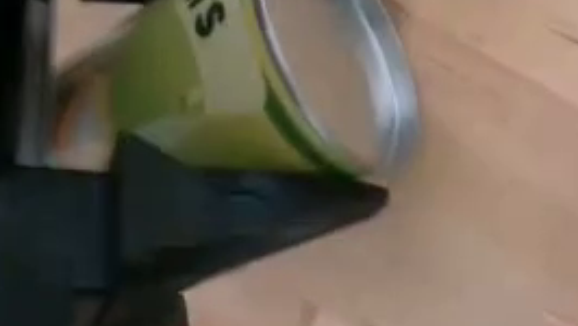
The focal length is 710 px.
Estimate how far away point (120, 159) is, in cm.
12.7
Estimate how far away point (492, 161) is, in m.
0.193
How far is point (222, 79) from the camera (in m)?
0.153
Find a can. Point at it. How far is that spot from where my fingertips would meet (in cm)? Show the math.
Where the fingertips would meet: at (432, 322), depth ≈ 10.9 cm
Can: at (250, 72), depth ≈ 15.0 cm
Forward = object depth - fingertip depth = 15.0 - 10.9 = 4.1 cm
Right of the fingertips ≈ -3.4 cm
Down from the fingertips ≈ -4.6 cm
Total distance = √(forward² + right² + down²) = √(4.1² + (-3.4)² + (-4.6)²) = 7.0 cm
